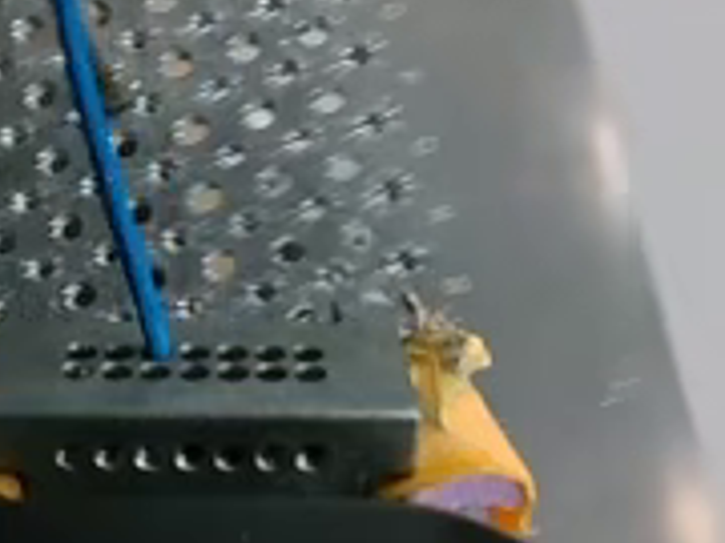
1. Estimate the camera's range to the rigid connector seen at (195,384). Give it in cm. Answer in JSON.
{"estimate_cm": 11.2}
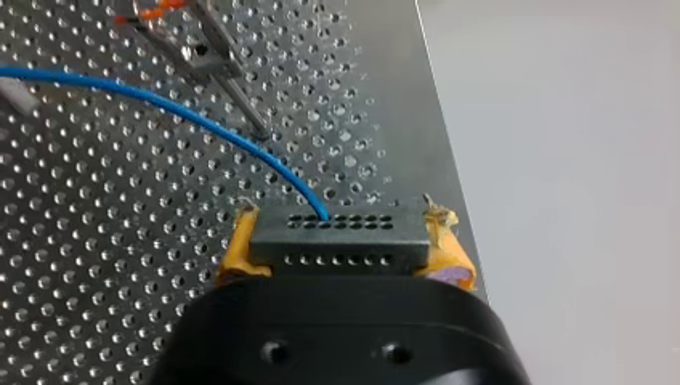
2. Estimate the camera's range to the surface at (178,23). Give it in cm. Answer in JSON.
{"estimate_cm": 39.3}
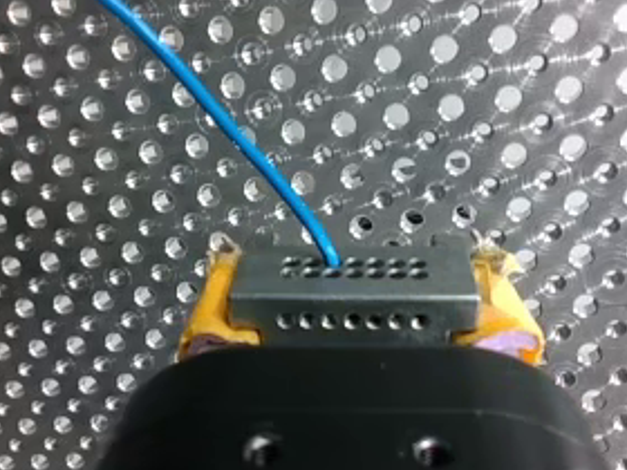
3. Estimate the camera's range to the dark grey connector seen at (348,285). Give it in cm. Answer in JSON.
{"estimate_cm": 11.1}
